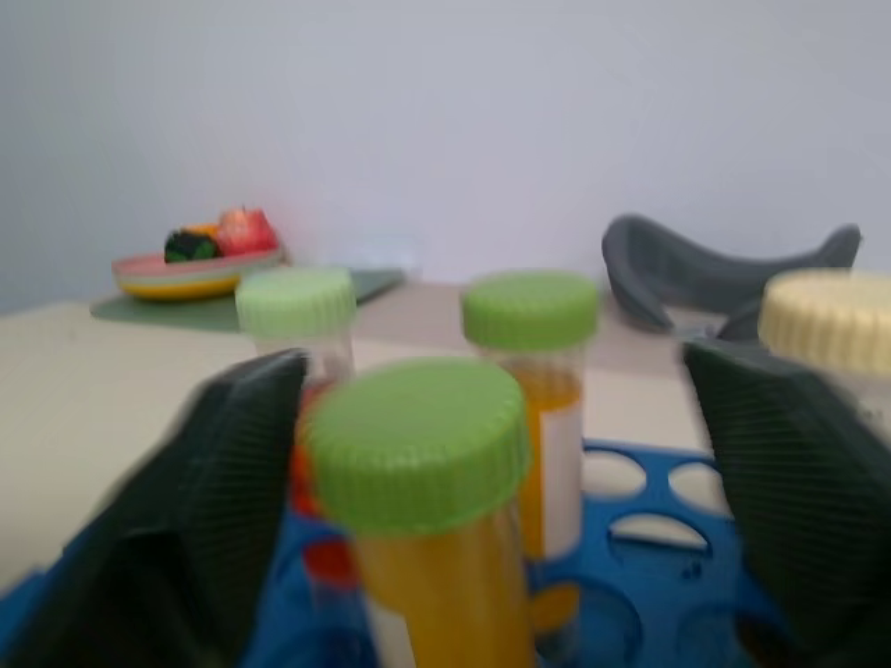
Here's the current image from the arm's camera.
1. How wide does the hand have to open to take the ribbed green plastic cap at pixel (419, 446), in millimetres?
34 millimetres.
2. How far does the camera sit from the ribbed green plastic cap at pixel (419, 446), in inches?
3.2 inches.
